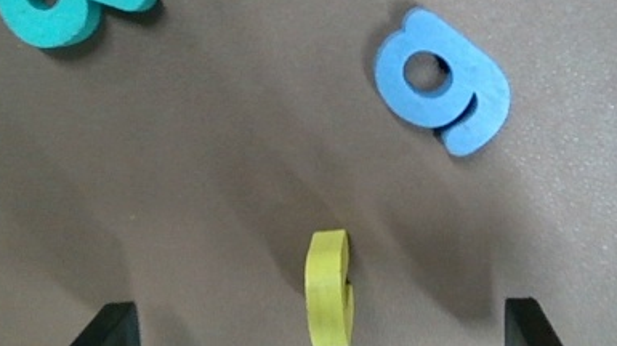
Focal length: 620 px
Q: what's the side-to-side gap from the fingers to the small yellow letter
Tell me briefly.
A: Best guess: 0.3 centimeters right.
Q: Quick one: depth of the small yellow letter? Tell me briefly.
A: Its depth is about 13.4 centimeters.
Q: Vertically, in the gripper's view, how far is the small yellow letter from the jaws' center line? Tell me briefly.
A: The small yellow letter is 1.8 centimeters up.
